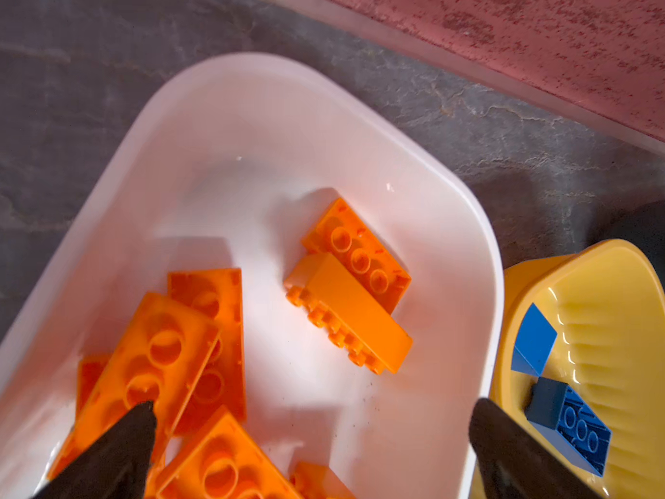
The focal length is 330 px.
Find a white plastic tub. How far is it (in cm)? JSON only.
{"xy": [243, 143], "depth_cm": 15.7}
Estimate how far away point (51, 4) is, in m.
0.149
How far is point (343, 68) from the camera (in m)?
0.210
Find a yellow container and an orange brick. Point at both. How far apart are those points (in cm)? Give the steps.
Yellow container: at (598, 294), depth ≈ 23.5 cm
Orange brick: at (339, 235), depth ≈ 17.8 cm
Offset in the image plane ≈ 19.5 cm
Depth offset = 23.5 - 17.8 = 5.7 cm
Straight-line distance = sqrt(offset in the image plane^2 + depth offset^2) = sqrt(19.5^2 + 5.7^2) = 20.3 cm
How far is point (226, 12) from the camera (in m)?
0.183
